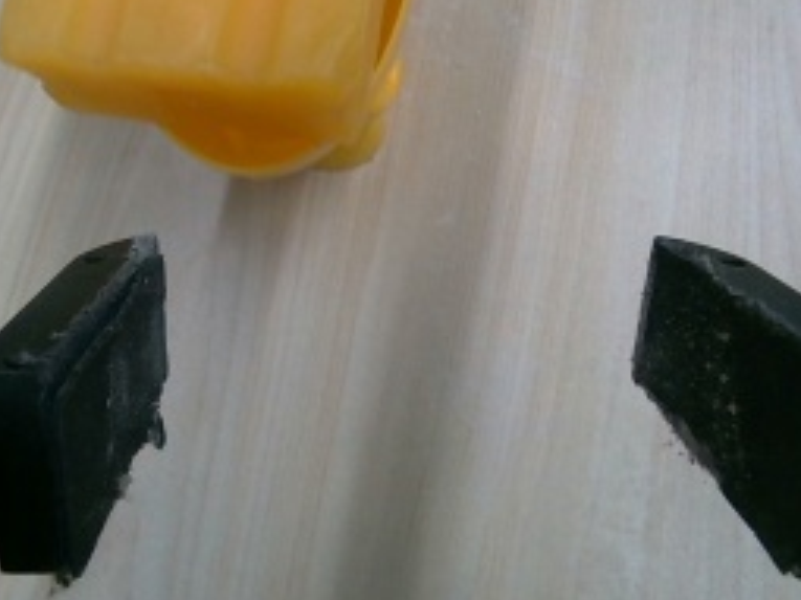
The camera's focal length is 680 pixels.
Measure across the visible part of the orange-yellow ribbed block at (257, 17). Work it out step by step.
Actual size ≈ 8.2 cm
Endpoints: (1, 17), (400, 17)
Size in pixels = 400 - 1 = 399 px
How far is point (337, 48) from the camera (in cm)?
12.2
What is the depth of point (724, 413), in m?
0.081
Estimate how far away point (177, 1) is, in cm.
12.6
